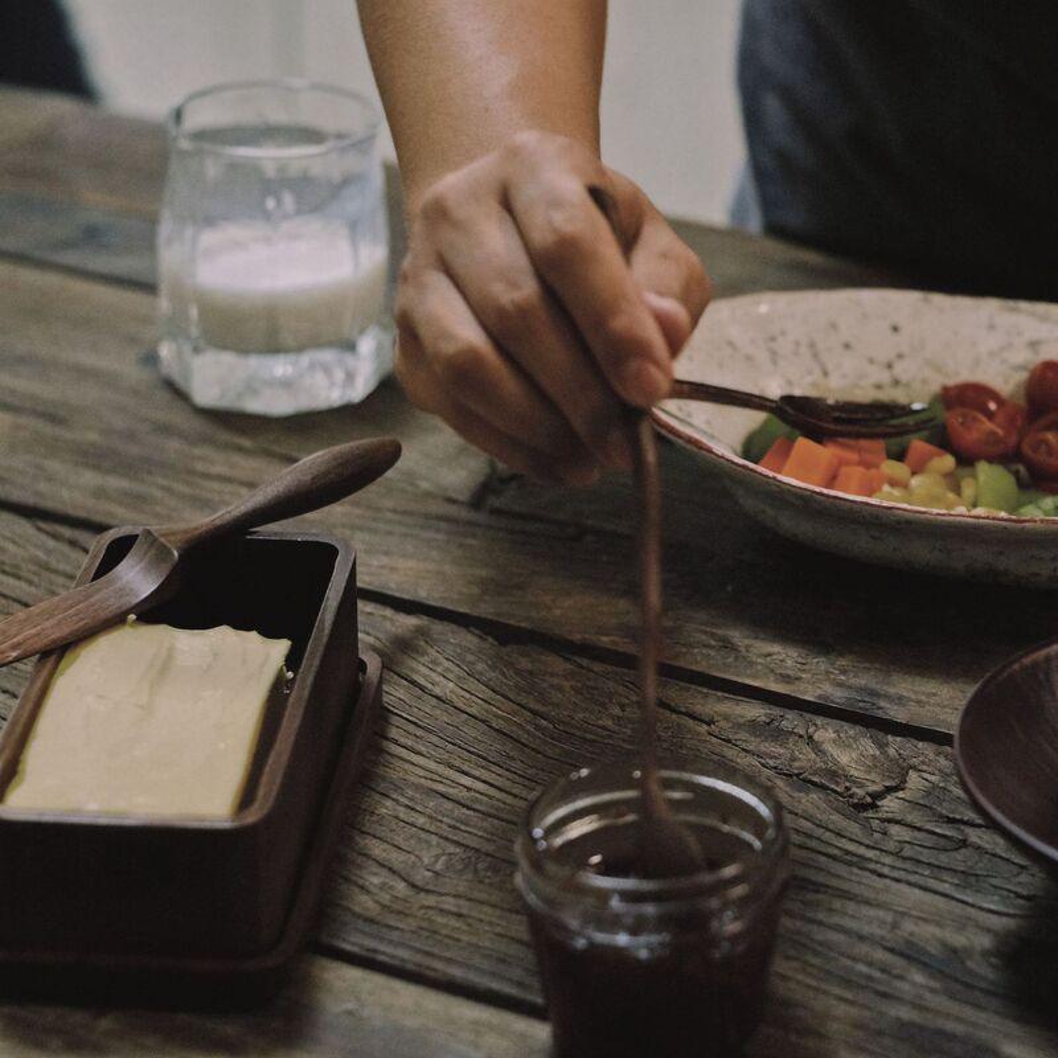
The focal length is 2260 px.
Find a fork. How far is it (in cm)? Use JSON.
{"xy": [817, 410], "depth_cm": 69.2}
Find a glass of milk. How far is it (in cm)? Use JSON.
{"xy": [274, 250], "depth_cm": 77.5}
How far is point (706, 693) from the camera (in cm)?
61.4
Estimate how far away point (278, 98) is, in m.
0.827
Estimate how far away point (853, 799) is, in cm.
57.4
